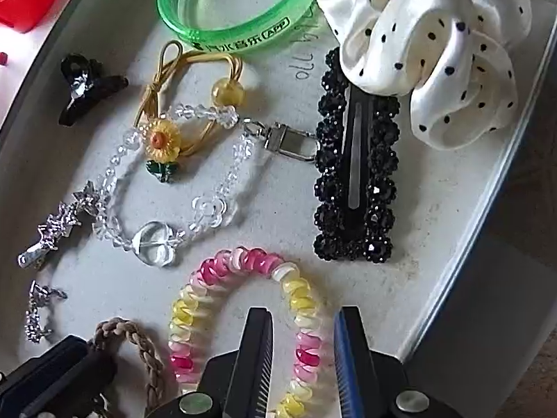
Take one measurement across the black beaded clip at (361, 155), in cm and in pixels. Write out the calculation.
Physical size ≈ 2.8 cm
Edges: (318, 153), (397, 157)
Size in the image = √((397 − 318)² + (157 − 153)²) = 79 px
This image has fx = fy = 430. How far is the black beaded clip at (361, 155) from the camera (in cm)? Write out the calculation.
Distance from the camera = focal length × physical size ÷ size in the image = 430 × 2.8 ÷ 79 = 15.2 cm
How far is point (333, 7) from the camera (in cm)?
14.0
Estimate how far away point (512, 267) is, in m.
0.139
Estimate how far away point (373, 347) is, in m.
0.147
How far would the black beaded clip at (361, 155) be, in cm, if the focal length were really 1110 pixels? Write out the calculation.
Distance from the camera = focal length × physical size ÷ size in the image = 1110 × 2.8 ÷ 79 = 39.3 cm
